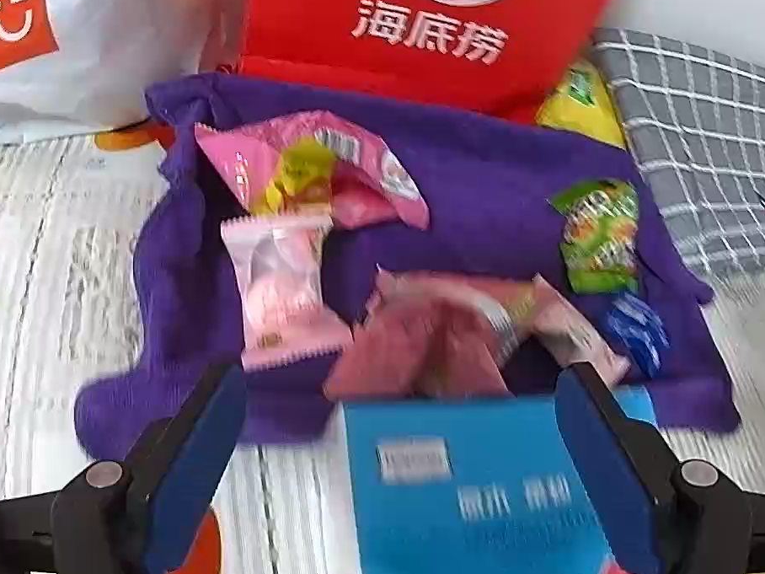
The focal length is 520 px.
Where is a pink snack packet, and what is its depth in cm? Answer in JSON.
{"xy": [275, 252], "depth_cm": 23.9}
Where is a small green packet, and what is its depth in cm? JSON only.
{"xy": [599, 210], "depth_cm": 32.4}
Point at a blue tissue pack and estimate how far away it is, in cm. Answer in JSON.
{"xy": [458, 511], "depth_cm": 16.6}
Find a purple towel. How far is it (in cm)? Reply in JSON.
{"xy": [486, 176], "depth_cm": 36.6}
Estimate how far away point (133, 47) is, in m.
0.25
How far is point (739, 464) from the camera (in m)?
0.28
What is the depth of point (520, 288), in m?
0.23
